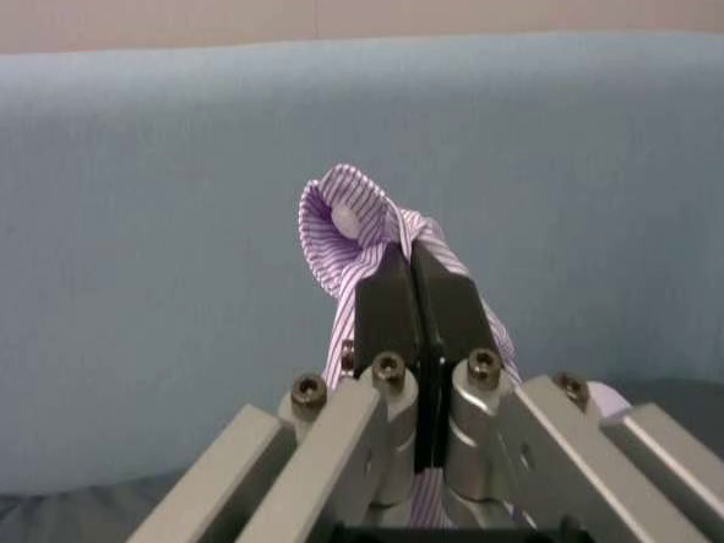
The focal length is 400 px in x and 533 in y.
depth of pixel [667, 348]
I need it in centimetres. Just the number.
59.8
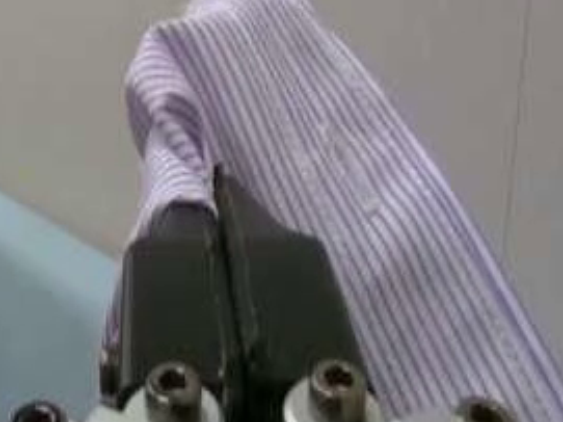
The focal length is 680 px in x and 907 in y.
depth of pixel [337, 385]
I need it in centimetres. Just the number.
9.9
